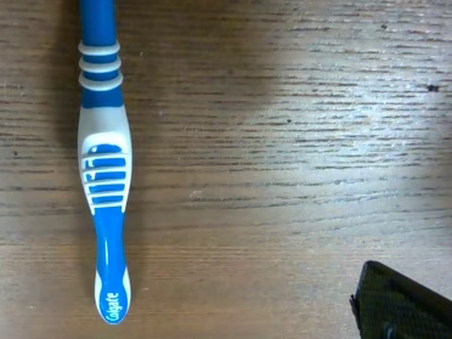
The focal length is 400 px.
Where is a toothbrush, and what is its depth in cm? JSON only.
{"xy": [102, 130], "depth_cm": 8.7}
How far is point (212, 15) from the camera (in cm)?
8.5
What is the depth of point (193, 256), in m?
0.147
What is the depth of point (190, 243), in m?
0.141
